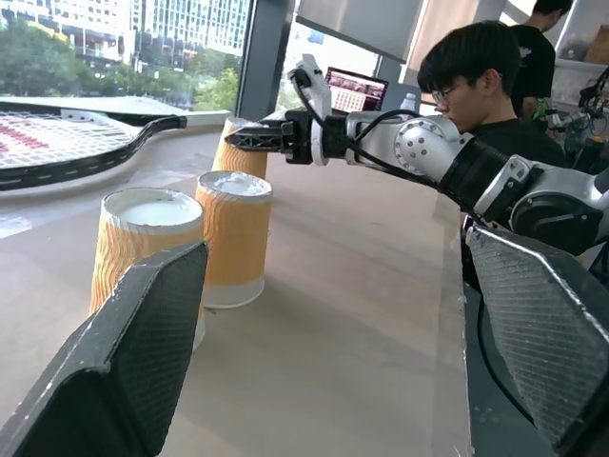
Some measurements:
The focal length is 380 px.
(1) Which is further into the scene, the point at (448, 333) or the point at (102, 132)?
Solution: point at (102, 132)
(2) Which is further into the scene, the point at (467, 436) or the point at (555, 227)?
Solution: point at (555, 227)
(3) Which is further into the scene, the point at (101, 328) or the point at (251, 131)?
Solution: point at (251, 131)
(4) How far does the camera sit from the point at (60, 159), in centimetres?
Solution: 39.7
